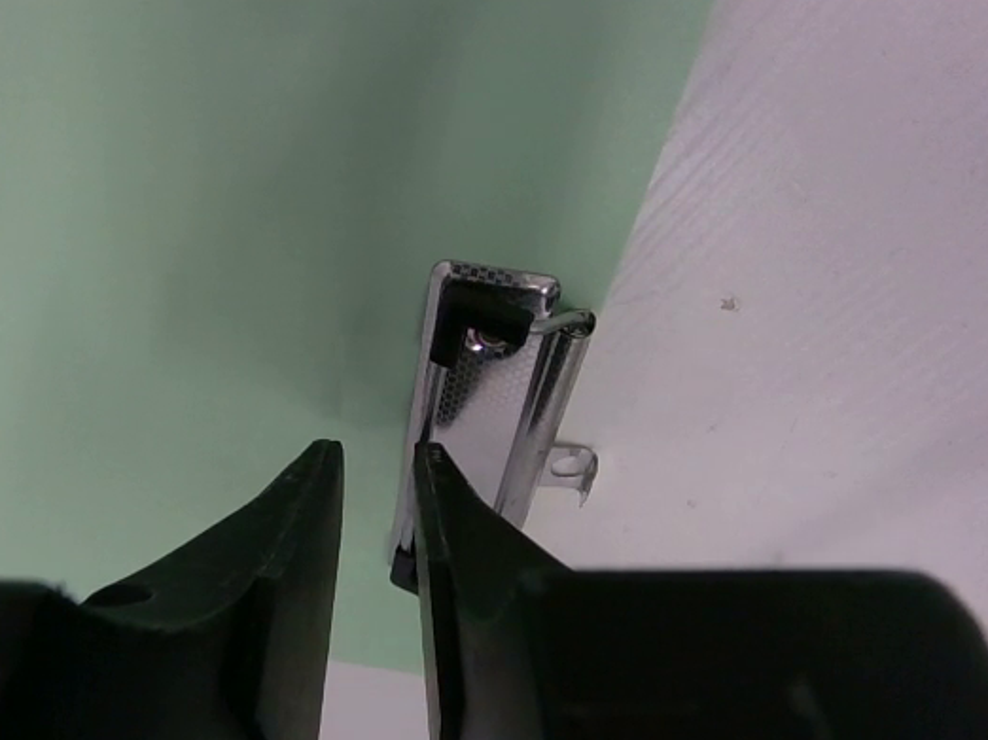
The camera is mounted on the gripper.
<question>So is the green board at [141, 171] left of the fingers, or right of them? Answer in JSON.</question>
<answer>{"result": "left"}</answer>
<question>How far is it, along the gripper's heading, from the fingertips to the green board at [141, 171] (metres)? Answer in JSON.</question>
<answer>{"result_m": 0.027}</answer>
